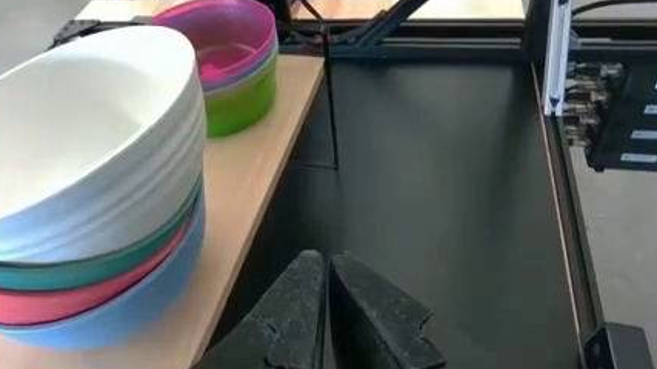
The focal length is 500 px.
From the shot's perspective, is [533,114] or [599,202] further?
[599,202]

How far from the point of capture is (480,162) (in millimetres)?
554

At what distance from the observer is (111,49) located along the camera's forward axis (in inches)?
9.90

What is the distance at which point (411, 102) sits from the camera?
627 mm

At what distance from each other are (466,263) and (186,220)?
0.307 m

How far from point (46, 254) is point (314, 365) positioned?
161 millimetres

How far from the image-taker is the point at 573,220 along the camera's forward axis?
1.632ft

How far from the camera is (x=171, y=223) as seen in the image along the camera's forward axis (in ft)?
0.733

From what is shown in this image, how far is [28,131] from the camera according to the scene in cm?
24.7

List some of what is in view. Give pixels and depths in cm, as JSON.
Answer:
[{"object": "cream-white bowl", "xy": [46, 148], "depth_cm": 24.8}]

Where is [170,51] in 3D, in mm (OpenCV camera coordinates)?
(-77, -65, 235)

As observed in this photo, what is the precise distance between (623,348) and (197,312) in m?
0.290

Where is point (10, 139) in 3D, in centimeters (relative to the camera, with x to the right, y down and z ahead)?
(-16.5, -2.3, 24.1)

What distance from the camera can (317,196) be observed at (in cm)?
53.3

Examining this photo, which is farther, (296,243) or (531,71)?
(531,71)

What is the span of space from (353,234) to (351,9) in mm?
429

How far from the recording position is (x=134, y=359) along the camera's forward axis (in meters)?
0.272

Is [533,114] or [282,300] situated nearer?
[282,300]
